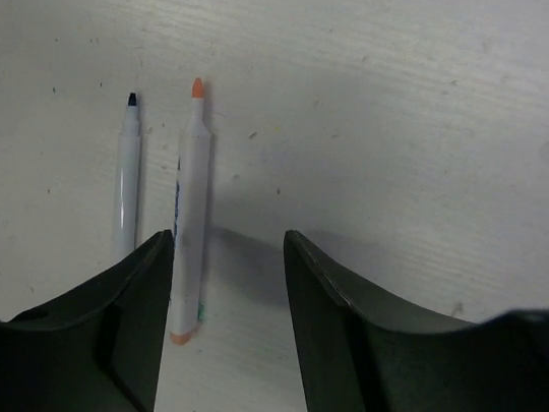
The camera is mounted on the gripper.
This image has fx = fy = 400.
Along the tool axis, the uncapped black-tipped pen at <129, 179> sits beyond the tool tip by 27 mm.
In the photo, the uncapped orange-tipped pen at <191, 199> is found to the left of the gripper.
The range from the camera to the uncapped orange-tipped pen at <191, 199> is 166 mm.
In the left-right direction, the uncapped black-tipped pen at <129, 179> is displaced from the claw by 43 mm left.
